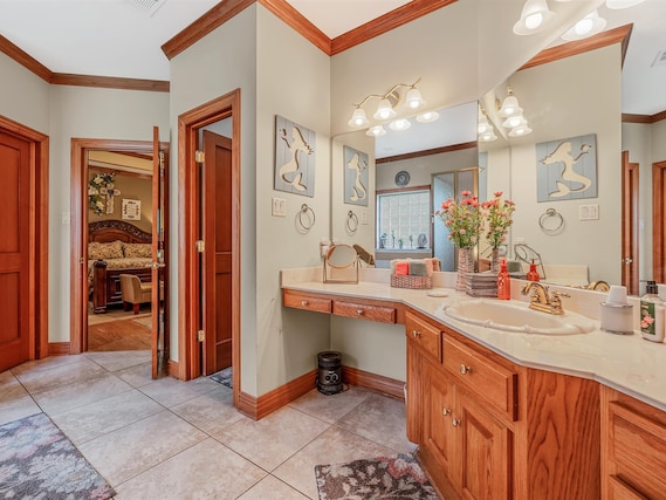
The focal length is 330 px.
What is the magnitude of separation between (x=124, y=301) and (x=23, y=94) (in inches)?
123

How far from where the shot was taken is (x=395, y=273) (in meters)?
2.20

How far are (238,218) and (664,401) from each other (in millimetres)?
2047

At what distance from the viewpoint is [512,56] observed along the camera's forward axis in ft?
5.57

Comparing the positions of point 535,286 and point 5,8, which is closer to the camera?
point 535,286

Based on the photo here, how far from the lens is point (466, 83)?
6.65ft

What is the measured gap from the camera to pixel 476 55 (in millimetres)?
1978

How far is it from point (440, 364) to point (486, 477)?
1.26ft

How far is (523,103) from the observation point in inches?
63.5

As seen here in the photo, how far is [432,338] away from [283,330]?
121 centimetres

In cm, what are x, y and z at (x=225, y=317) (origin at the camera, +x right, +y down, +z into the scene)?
(-94, 59, 285)

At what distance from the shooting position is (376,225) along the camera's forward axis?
2.46 meters

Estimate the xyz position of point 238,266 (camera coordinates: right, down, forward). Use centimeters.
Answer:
(-63, 11, 217)

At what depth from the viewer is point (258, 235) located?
6.81 feet

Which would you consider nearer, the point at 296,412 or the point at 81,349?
the point at 296,412

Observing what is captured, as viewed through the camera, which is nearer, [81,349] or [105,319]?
[81,349]

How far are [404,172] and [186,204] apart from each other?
170cm

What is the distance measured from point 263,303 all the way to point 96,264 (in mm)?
4336

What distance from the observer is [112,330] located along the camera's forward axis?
409cm

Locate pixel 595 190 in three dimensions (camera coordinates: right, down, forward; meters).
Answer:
(1.05, -0.24, 1.29)

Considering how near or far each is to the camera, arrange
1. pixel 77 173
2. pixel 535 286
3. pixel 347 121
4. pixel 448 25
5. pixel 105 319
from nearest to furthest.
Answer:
1. pixel 535 286
2. pixel 448 25
3. pixel 347 121
4. pixel 77 173
5. pixel 105 319

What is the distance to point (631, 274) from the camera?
1142mm

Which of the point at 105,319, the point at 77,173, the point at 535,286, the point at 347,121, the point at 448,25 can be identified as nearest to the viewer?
the point at 535,286
